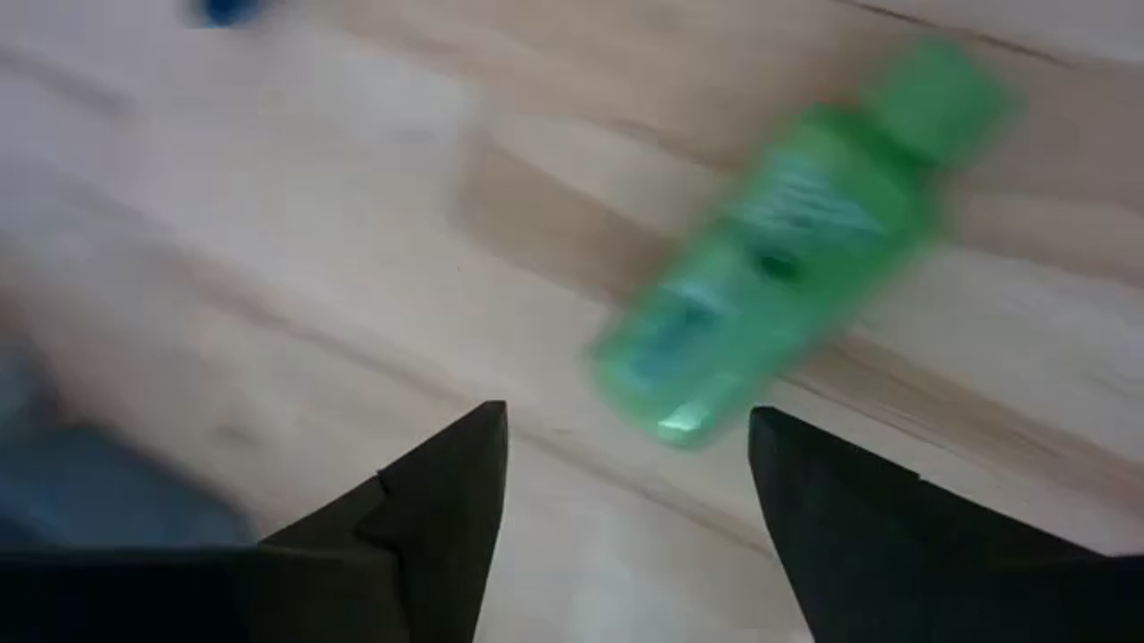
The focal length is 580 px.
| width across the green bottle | 3.1 centimetres |
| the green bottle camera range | 11.0 centimetres |
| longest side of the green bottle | 9.2 centimetres |
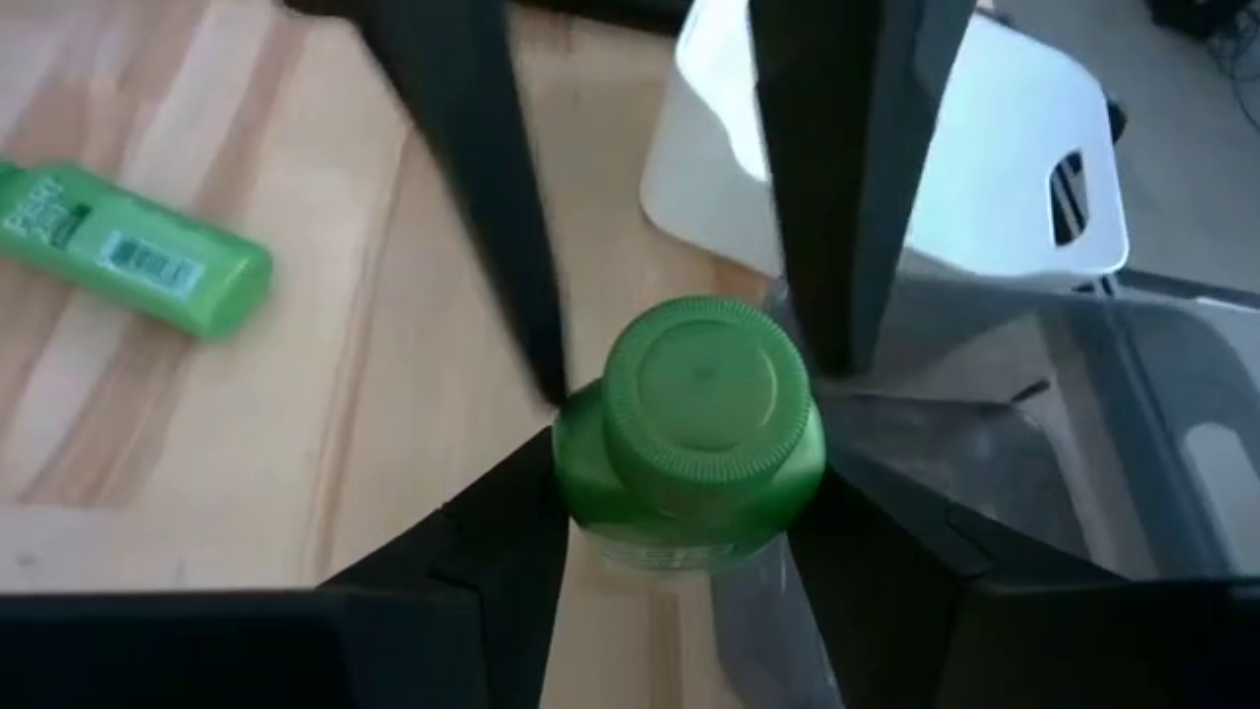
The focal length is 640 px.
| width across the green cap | 2.5 centimetres |
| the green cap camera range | 7.5 centimetres |
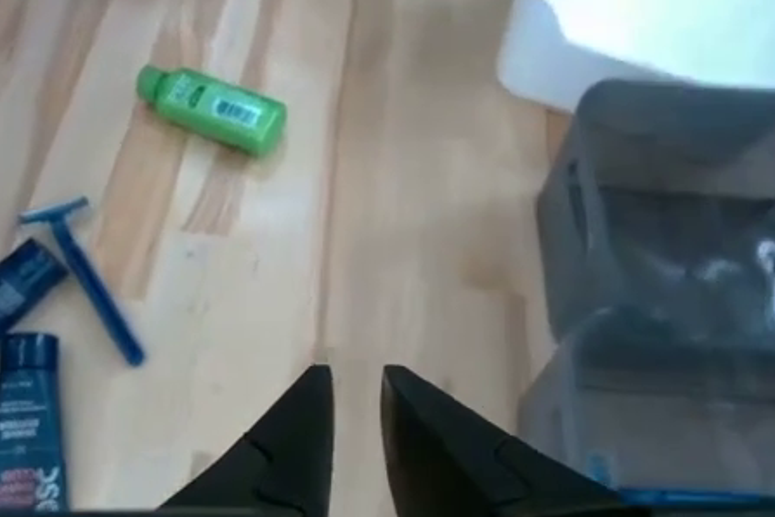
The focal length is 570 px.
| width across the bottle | 3.6 centimetres |
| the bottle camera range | 35.4 centimetres |
